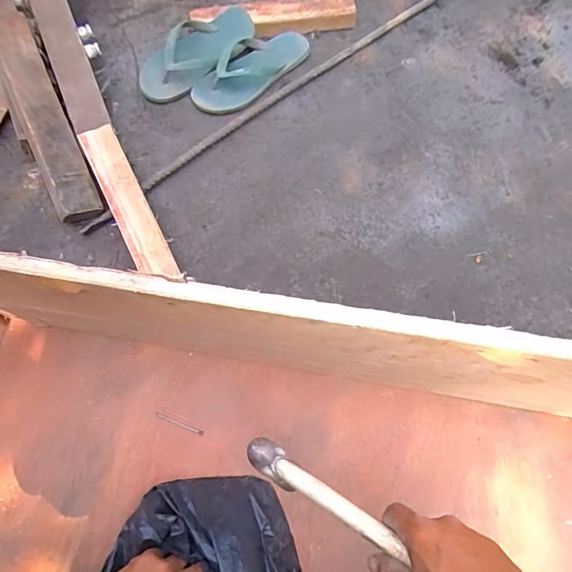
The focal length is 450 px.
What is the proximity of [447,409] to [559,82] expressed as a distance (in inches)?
28.42

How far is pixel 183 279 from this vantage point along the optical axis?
0.40 meters

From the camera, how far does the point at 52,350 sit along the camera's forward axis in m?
0.64

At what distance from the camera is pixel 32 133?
29.86 inches

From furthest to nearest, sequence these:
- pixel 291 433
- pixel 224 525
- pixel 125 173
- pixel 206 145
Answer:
pixel 206 145 → pixel 125 173 → pixel 291 433 → pixel 224 525

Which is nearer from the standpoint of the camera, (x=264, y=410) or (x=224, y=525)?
(x=224, y=525)

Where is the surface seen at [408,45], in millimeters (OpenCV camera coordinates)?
(252, -494, 922)

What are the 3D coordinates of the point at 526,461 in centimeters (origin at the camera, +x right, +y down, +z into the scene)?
(30.8, 22.4, 57.2)

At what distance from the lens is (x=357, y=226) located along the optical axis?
781 millimetres

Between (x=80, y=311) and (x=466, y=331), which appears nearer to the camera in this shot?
(x=466, y=331)

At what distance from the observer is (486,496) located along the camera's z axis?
560mm

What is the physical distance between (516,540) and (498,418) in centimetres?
14.1

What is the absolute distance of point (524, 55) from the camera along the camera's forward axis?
36.33 inches

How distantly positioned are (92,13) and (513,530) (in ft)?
4.32

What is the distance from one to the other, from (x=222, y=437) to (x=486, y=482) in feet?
1.12

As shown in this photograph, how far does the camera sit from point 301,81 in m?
0.88

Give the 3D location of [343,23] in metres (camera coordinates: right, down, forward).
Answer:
(0.119, -0.540, 0.923)

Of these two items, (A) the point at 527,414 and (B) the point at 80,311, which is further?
(A) the point at 527,414

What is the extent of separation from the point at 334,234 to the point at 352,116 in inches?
9.75

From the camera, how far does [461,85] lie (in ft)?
2.88

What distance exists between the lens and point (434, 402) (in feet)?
1.95

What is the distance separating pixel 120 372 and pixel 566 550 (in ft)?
1.97

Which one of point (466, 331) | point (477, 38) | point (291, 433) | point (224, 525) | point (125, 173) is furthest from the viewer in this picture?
point (477, 38)
